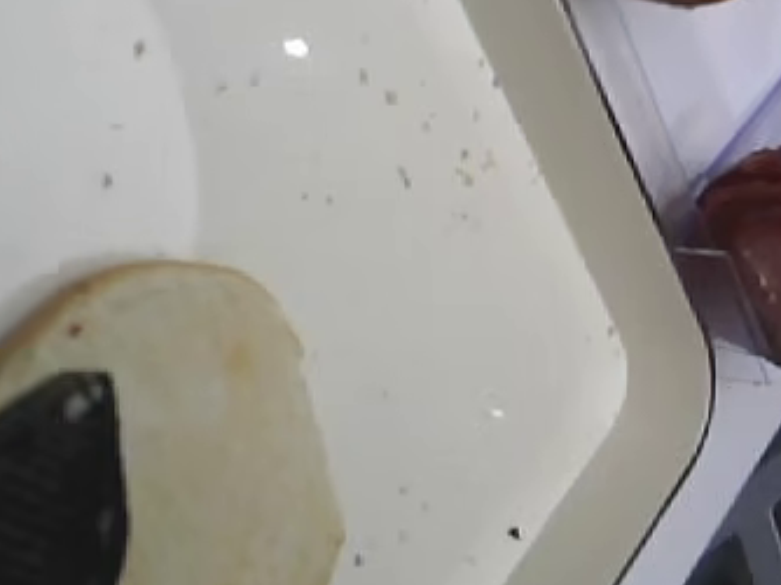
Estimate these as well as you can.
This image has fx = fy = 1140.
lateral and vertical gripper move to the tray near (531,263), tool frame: Right 0.3 in / down 2.4 in.
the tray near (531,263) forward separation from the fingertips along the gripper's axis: 6.8 in.
